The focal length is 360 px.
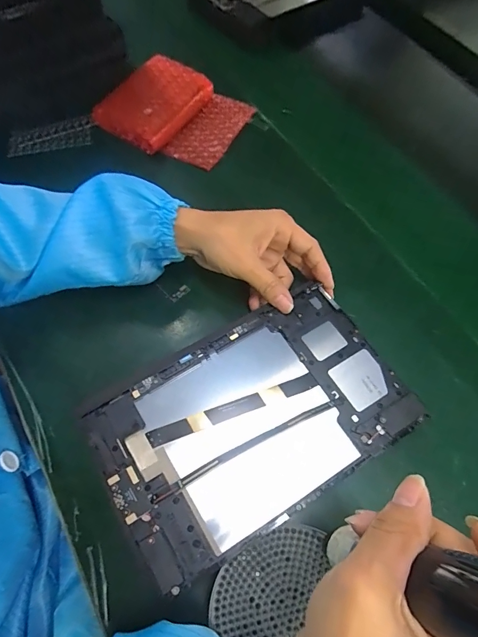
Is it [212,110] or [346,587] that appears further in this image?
[212,110]

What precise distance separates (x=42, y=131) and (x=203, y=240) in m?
0.302

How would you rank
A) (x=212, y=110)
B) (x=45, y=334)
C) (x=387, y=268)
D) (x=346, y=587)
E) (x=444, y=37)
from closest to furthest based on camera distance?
(x=346, y=587)
(x=45, y=334)
(x=387, y=268)
(x=212, y=110)
(x=444, y=37)

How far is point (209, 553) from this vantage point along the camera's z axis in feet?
0.763

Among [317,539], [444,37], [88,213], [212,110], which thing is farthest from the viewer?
[444,37]

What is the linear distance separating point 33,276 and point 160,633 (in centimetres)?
28.9

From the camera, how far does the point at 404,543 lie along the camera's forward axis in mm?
144

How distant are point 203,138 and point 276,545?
0.440m

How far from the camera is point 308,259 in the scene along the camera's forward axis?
0.332 m

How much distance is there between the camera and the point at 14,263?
0.314 metres

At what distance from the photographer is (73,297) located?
1.162 ft

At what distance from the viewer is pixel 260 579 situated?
24.1cm

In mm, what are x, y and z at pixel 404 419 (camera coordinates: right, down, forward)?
(129, 79, 274)

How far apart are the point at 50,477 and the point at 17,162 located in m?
0.407

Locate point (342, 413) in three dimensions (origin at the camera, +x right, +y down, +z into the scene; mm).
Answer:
(83, 77, 281)

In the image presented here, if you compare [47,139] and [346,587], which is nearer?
[346,587]

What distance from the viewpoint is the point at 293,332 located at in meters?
0.314

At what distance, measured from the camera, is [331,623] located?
13.9cm

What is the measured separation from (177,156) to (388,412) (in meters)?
0.366

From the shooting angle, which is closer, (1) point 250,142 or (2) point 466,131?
(1) point 250,142

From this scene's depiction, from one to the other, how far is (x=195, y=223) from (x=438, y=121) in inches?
16.11

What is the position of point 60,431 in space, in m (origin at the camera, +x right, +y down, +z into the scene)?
(-0.152, 0.098, 0.296)

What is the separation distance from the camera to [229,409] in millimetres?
282
